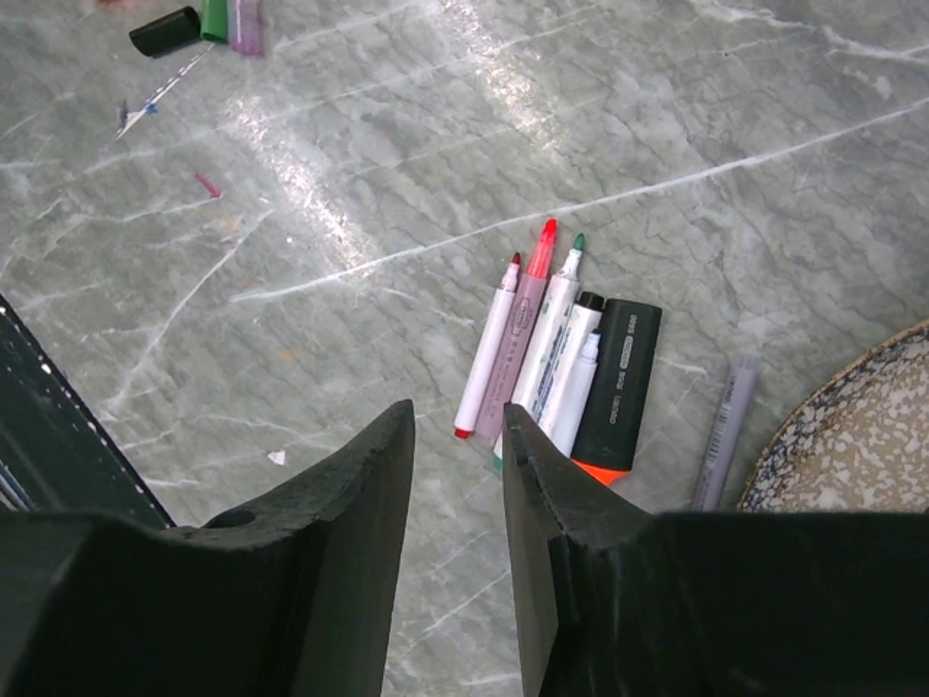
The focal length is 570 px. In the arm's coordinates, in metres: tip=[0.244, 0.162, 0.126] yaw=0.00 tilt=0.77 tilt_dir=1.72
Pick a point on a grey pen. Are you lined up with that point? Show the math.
Grey pen: pixel (722, 433)
Spot straight below the gripper: (500, 358)
Error right in the picture ≈ 0.097 m
Error up in the picture ≈ -0.031 m
Picture right, in the arm's axes = (cos(yaw), sin(yaw)) = (cos(0.00), sin(0.00)) = (1.000, 0.000)
Picture up, in the arm's axes = (-sin(yaw), cos(yaw)) = (0.000, 1.000)
Move = error right × picture right + error up × picture up = 0.097 × (1.000, 0.000) + (-0.031) × (0.000, 1.000) = (0.097, -0.031) m
Target = tip + move = (0.244, 0.162) + (0.097, -0.031) = (0.341, 0.131) m
Distance to move = √(0.097² + (-0.031)²) = 0.102 m
Lined up (within 0.02 m)? 0.102 ≥ 0.02, so no
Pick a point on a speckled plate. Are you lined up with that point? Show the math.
Speckled plate: pixel (857, 421)
Spot straight below the gripper: (500, 358)
Error right in the picture ≈ 0.150 m
Error up in the picture ≈ -0.024 m
Picture right, in the arm's axes = (cos(yaw), sin(yaw)) = (cos(0.00), sin(0.00)) = (1.000, 0.000)
Picture up, in the arm's axes = (-sin(yaw), cos(yaw)) = (0.000, 1.000)
Move = error right × picture right + error up × picture up = 0.150 × (1.000, 0.000) + (-0.024) × (0.000, 1.000) = (0.150, -0.024) m
Target = tip + move = (0.244, 0.162) + (0.150, -0.024) = (0.394, 0.138) m
Distance to move = √(0.150² + (-0.024)²) = 0.152 m
Lined up (within 0.02 m)? 0.152 ≥ 0.02, so no
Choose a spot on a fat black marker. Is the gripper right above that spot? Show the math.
Fat black marker: pixel (616, 382)
Spot straight below the gripper: (500, 358)
Error right in the picture ≈ 0.051 m
Error up in the picture ≈ -0.009 m
Picture right, in the arm's axes = (cos(yaw), sin(yaw)) = (cos(0.00), sin(0.00)) = (1.000, 0.000)
Picture up, in the arm's axes = (-sin(yaw), cos(yaw)) = (0.000, 1.000)
Move = error right × picture right + error up × picture up = 0.051 × (1.000, 0.000) + (-0.009) × (0.000, 1.000) = (0.051, -0.009) m
Target = tip + move = (0.244, 0.162) + (0.051, -0.009) = (0.295, 0.153) m
Distance to move = √(0.051² + (-0.009)²) = 0.052 m
Lined up (within 0.02 m)? 0.052 ≥ 0.02, so no
